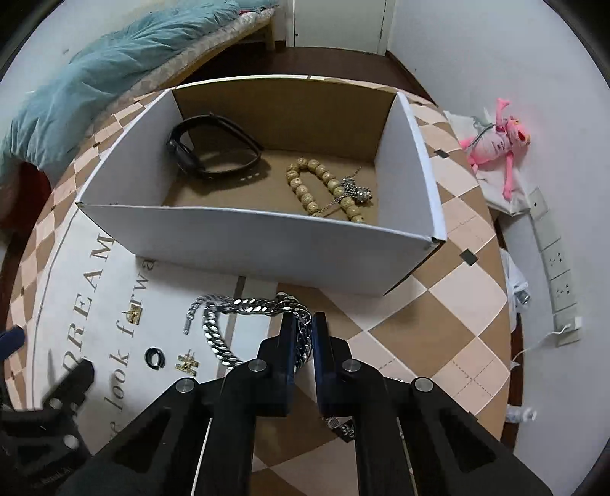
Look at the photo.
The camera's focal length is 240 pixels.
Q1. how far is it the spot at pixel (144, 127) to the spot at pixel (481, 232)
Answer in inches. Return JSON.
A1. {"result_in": 10.9}

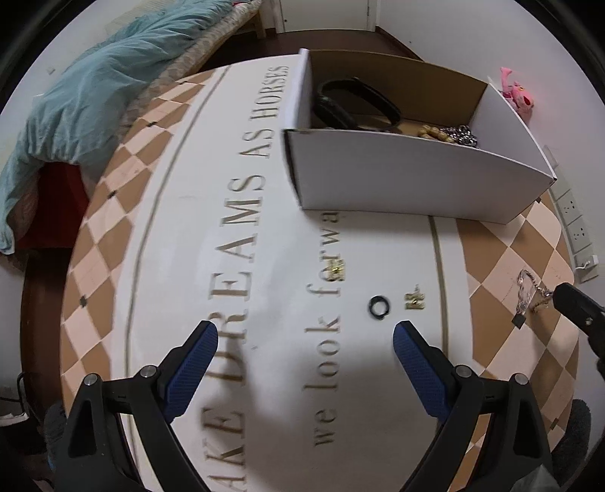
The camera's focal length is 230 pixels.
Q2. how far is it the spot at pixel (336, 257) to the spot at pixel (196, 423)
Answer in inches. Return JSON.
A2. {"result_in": 5.7}

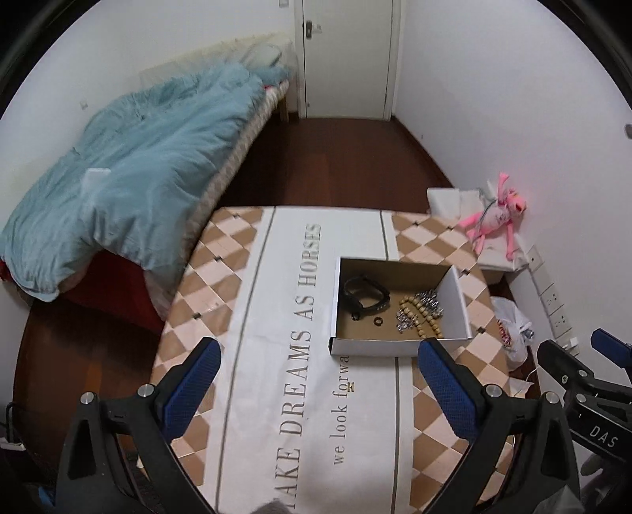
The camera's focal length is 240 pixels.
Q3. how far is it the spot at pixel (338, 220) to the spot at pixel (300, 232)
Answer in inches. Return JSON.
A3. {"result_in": 3.3}

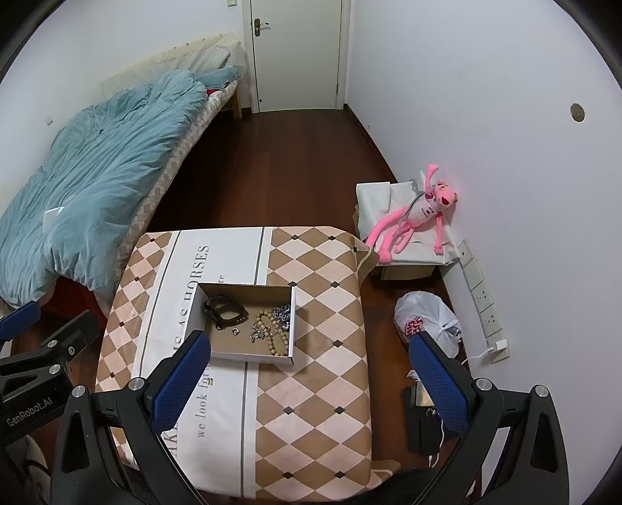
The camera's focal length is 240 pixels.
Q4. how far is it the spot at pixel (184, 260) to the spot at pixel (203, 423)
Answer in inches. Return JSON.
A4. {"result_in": 14.0}

